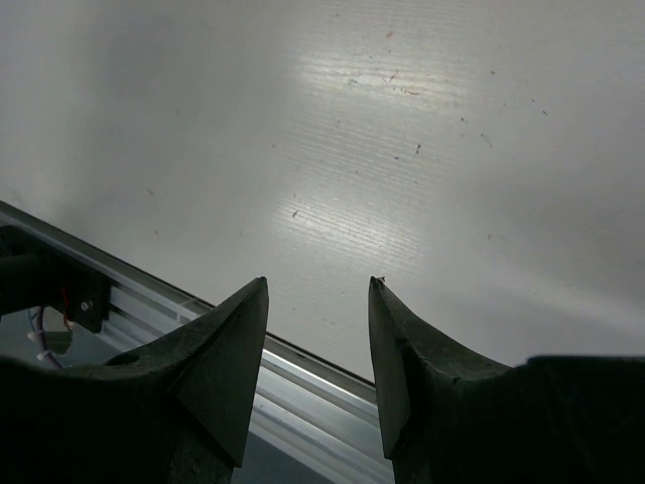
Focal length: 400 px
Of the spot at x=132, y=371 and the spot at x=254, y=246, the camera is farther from the spot at x=254, y=246.
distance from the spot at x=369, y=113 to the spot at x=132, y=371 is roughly 24.9 cm
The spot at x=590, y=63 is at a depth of 22.0 cm.
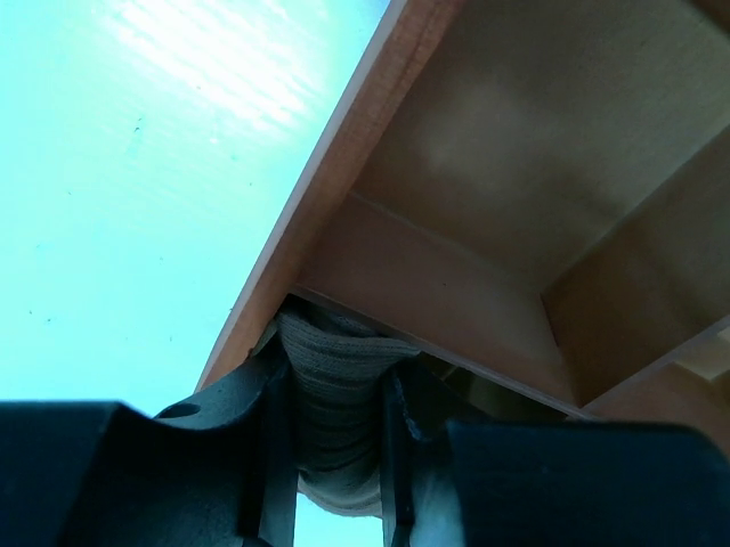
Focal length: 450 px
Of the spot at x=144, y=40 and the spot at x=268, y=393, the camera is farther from the spot at x=144, y=40.
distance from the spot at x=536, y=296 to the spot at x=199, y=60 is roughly 11.9 cm
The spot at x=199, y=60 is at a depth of 11.2 cm.
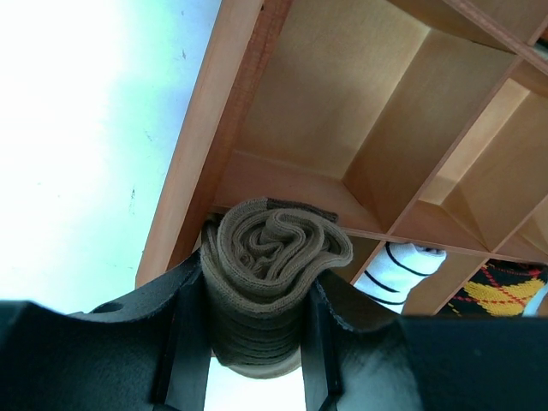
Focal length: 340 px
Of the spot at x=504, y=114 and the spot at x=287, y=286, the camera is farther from the spot at x=504, y=114.
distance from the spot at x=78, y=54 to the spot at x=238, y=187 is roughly 7.1 cm
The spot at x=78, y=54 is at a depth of 11.3 cm.
